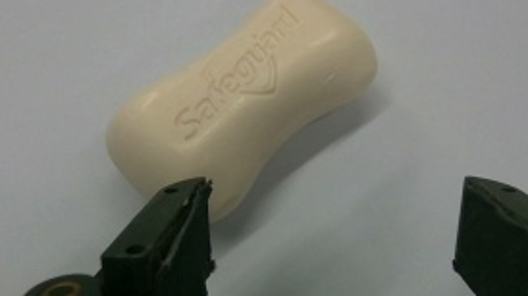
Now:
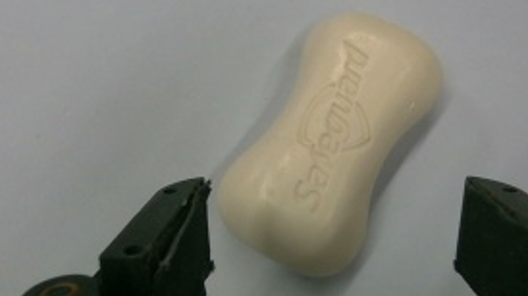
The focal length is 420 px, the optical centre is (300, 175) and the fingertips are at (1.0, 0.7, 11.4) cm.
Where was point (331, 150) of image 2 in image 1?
[230, 89]
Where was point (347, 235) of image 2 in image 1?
[220, 172]
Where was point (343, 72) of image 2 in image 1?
[270, 28]
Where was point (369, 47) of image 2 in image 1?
[301, 13]
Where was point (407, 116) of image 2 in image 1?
[323, 86]
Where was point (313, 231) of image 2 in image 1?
[180, 156]
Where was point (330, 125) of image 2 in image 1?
[238, 68]
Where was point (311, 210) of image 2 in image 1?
[185, 137]
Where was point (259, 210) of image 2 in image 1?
[133, 125]
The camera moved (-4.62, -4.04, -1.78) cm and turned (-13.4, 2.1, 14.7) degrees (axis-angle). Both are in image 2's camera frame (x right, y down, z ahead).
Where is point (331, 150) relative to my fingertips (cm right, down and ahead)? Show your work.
Same point in image 1: (230, 89)
Lens distortion: small
With the camera's turn undone = (230, 89) rotated by (13.4, -2.1, -14.7) degrees = (174, 5)
Disparity in x = 174 - 331 = -157 px
Pixels from centre = 174 - 300 = -126 px
Depth = (focal length * move right - pixels from centre * move ahead) / disparity = (420 * (-4.62) - (-126) * (-1.78)) / (-157) = (-1940.4 - 224.28) / (-157) = -2164.68 / (-157) = 13.8 cm
Right of the camera = (x - centre x) * depth / focal length = (331 - 300) * 13.8 / 420 = 1.0 cm
Down from the camera = (y - centre y) * depth / focal length = (150 - 175) * 13.8 / 420 = -0.8 cm
From the fingertips = (right, down, depth) - fingertips = (1.0, -0.8, 13.8) - (1.0, 0.7, 11.4) = (0.0, -1.5, 2.4) cm
Is that point where the fingertips would close? no
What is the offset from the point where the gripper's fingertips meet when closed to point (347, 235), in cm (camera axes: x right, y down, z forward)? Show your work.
Same point in image 1: (220, 172)
Lens distortion: small
With the camera's turn undone = (220, 172) rotated by (13.4, -2.1, -14.7) degrees = (191, 96)
Disparity in x = 191 - 347 = -156 px
Pixels from centre = 191 - 300 = -109 px
Depth = (focal length * move right - pixels from centre * move ahead) / disparity = (420 * (-4.62) - (-109) * (-1.78)) / (-156) = (-1940.4 - 194.02) / (-156) = -2134.42 / (-156) = 13.7 cm
Right of the camera = (x - centre x) * depth / focal length = (347 - 300) * 13.7 / 420 = 1.5 cm
Down from the camera = (y - centre y) * depth / focal length = (235 - 175) * 13.7 / 420 = 2.0 cm
From the fingertips = (right, down, depth) - fingertips = (1.5, 2.0, 13.7) - (1.0, 0.7, 11.4) = (0.5, 1.3, 2.3) cm
Is that point where the fingertips would close? no
